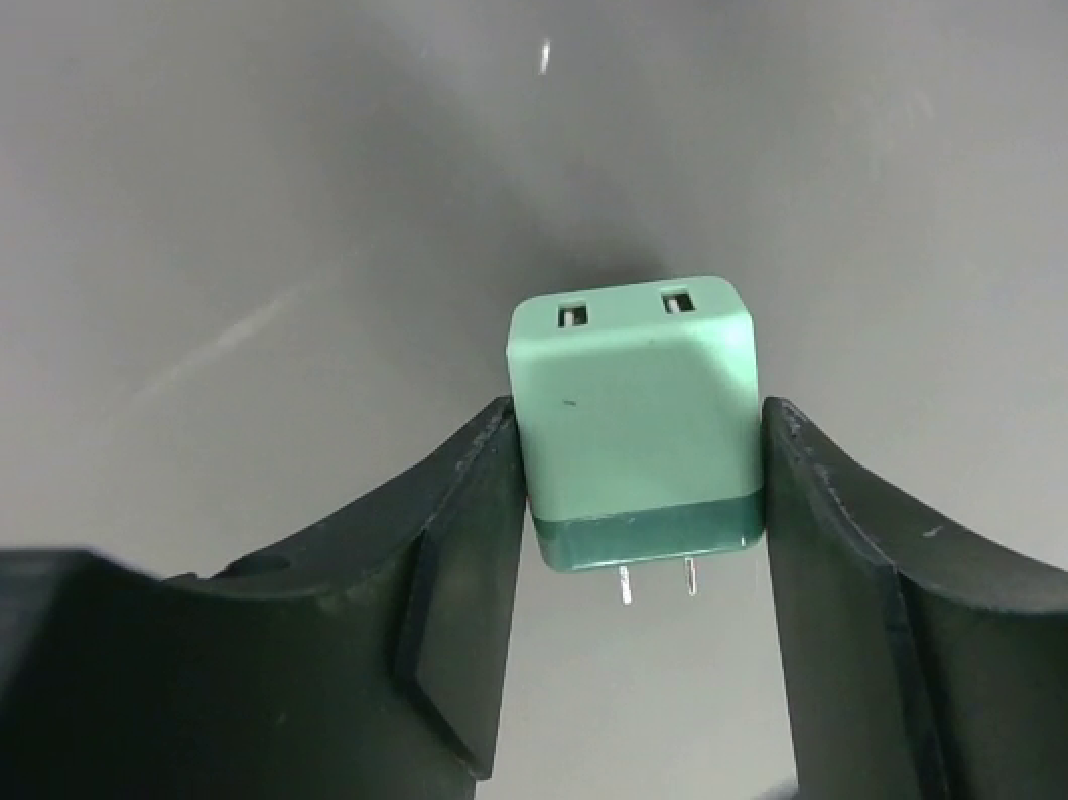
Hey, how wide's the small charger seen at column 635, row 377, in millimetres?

The width across the small charger seen at column 635, row 377 works out to 39 mm.

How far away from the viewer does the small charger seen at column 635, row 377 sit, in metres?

The range from the camera to the small charger seen at column 635, row 377 is 0.127 m.

